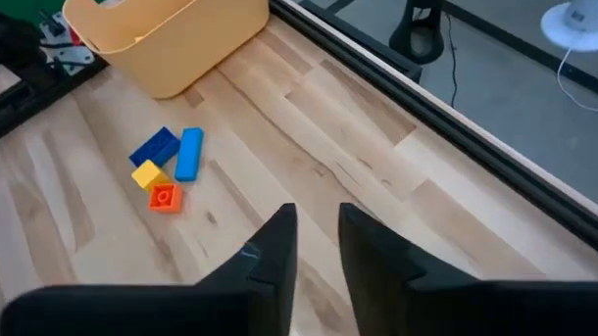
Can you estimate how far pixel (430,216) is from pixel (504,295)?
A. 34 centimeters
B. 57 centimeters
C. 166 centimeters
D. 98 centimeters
A.
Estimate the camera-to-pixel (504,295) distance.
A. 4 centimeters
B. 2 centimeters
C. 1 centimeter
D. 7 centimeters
A.
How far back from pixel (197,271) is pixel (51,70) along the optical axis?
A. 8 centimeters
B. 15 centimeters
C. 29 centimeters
B.
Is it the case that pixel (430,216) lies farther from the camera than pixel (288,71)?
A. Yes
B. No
B.
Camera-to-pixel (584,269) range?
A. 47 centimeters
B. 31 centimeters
B.
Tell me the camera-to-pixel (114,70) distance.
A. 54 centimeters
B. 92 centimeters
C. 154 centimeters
A.
